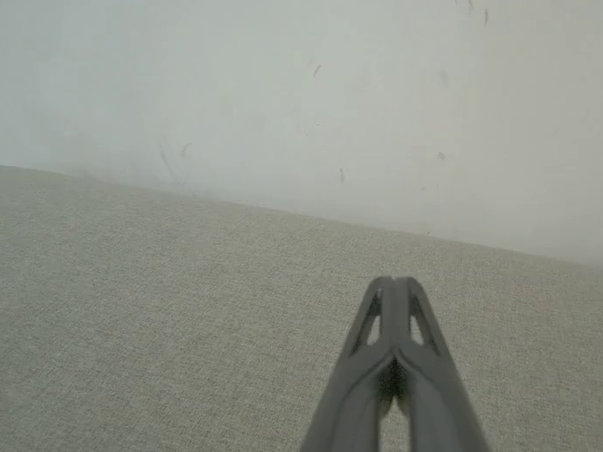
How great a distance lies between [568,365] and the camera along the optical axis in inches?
10.03

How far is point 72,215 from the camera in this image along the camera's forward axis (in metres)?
0.468

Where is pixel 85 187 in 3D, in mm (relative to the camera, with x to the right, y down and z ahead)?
(-243, -44, 555)

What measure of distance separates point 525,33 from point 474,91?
0.243ft

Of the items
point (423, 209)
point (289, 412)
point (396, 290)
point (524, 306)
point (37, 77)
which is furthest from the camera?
point (37, 77)

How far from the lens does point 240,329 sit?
30.6 cm

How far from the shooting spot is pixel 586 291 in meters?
0.327

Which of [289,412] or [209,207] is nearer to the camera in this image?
[289,412]

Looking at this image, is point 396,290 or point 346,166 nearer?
point 396,290

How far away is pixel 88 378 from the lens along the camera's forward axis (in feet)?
0.924

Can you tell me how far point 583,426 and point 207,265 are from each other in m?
0.295

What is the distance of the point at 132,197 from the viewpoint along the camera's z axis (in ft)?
1.696

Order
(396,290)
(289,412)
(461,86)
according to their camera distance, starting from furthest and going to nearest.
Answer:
1. (461,86)
2. (289,412)
3. (396,290)

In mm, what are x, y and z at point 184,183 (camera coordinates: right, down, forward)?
(-166, -62, 680)

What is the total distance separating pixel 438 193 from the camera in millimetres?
514

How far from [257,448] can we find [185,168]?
0.494 metres

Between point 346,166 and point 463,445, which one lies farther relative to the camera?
point 346,166

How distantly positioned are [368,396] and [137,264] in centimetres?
34.2

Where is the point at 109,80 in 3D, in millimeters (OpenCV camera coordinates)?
(-250, -194, 635)

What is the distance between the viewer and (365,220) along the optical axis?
578 millimetres

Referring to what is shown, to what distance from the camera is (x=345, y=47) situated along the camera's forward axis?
47.3 cm

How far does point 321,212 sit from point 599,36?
385 millimetres

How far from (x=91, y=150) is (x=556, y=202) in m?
0.664
